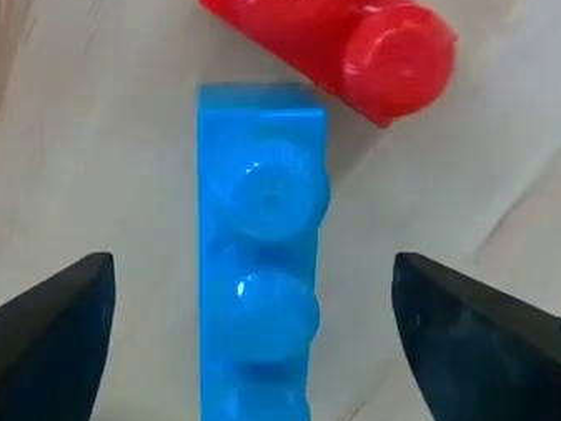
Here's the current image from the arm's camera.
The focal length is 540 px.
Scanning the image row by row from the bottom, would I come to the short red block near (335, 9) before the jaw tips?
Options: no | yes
no
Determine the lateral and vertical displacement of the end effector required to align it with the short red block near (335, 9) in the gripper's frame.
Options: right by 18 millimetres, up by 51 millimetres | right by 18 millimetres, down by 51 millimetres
right by 18 millimetres, up by 51 millimetres
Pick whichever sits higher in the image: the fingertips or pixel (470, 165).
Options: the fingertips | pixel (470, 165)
pixel (470, 165)
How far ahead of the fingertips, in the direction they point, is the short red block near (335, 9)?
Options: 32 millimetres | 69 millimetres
32 millimetres
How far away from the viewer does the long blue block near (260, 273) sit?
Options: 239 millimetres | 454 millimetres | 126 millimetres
126 millimetres
